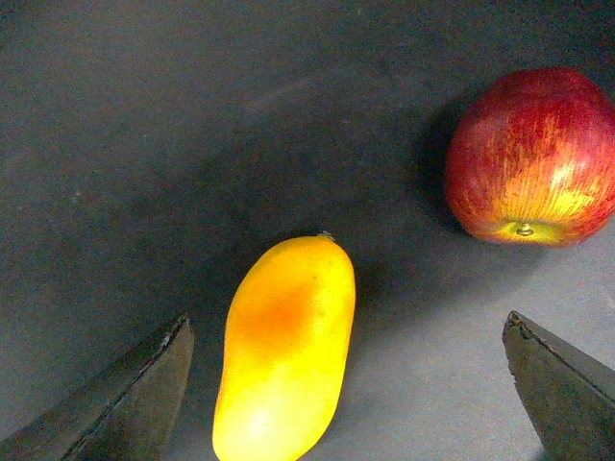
Suppose a hand presses on the camera-view left side of the red apple and shoves it sideways; will the red apple go toward the gripper or away from the gripper?
away from the gripper
To switch this shot from landscape to portrait, suppose you rotate it a quarter turn to the left, counterclockwise. Would the mango then sit above or below the red apple?
below
If pixels are streamed from the bottom row upward, does the mango arrive after the red apple?
no
